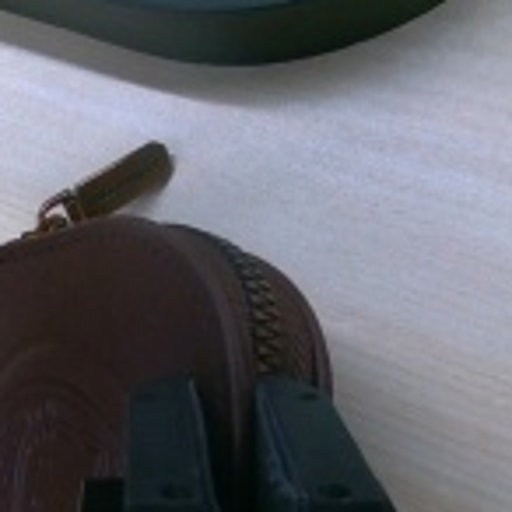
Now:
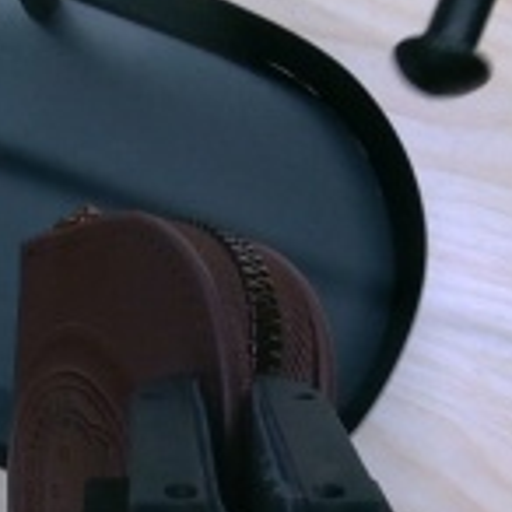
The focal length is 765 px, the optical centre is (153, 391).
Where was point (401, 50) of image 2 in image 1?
out of view
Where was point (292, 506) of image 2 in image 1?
on the gripper
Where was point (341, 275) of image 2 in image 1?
out of view
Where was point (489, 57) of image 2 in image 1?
out of view
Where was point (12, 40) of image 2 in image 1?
out of view
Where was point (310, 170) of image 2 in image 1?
out of view
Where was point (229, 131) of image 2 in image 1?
out of view
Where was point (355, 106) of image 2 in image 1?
out of view
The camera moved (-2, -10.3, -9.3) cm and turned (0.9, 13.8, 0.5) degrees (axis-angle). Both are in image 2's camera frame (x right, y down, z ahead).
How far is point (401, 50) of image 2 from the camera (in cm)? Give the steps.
In image 1: out of view, so can't triangulate
Estimated depth ≈ 24.7 cm
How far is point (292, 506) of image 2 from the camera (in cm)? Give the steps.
In image 1: it moves with the camera, so can't triangulate
Estimated depth ≈ 7.7 cm
